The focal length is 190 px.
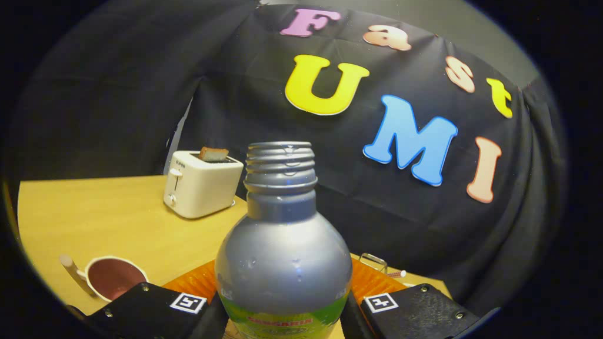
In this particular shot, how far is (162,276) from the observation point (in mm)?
211

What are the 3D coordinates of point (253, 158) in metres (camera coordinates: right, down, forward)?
(-0.020, -0.006, 0.077)

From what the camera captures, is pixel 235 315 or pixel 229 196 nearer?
pixel 235 315

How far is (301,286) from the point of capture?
6.1cm

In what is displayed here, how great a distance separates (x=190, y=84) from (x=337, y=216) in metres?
1.044

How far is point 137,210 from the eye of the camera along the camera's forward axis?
346 millimetres

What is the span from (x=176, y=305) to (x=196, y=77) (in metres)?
1.157

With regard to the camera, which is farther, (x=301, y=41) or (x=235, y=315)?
(x=301, y=41)

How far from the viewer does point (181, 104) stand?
84.8 centimetres

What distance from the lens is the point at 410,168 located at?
0.575m

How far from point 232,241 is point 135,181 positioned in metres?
0.662

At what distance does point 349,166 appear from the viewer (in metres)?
0.632

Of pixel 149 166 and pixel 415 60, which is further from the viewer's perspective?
pixel 149 166

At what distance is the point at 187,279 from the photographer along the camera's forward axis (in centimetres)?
8.0

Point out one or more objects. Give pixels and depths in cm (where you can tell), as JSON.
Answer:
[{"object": "toaster", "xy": [201, 184], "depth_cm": 40.3}, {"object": "table", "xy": [95, 223]}, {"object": "bottle", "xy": [283, 265], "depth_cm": 6.4}, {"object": "orange coaster", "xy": [375, 282]}, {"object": "cup", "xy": [112, 277]}]

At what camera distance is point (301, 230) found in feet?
0.245

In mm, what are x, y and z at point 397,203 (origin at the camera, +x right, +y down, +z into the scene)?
(326, 125, 582)

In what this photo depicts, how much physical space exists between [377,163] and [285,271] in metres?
0.607
